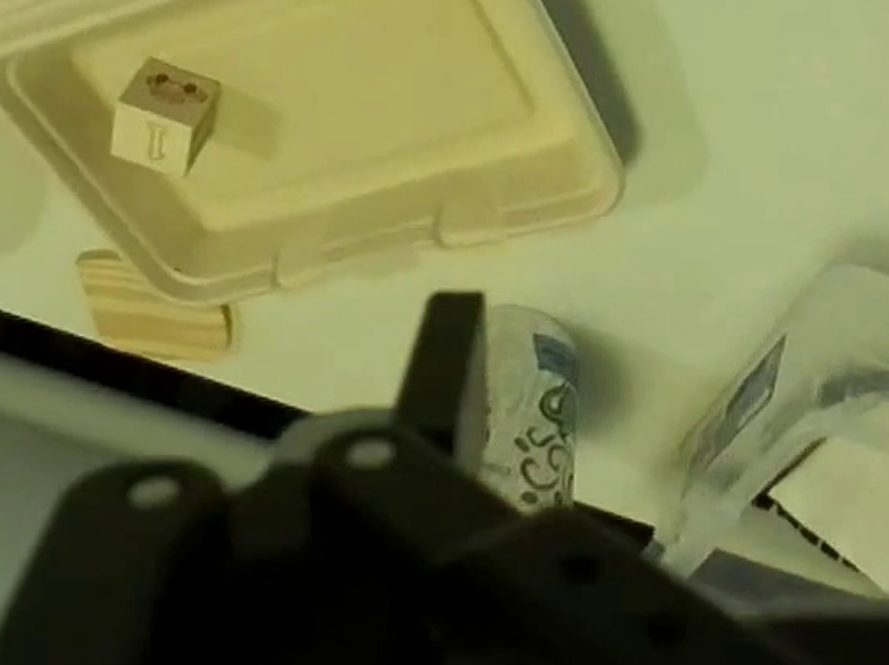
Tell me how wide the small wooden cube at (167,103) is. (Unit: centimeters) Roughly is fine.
Approximately 4 cm.
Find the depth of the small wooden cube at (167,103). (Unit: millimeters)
Approximately 467 mm.
